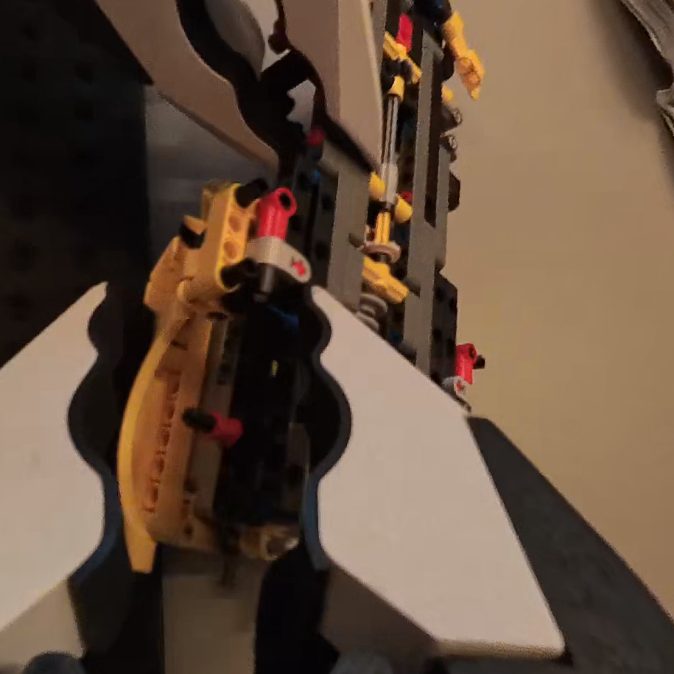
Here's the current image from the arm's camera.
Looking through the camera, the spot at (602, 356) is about 11.8 inches away.
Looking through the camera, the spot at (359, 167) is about 7.7 inches away.
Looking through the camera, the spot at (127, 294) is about 8.7 inches away.
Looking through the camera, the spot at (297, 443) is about 5.9 inches away.
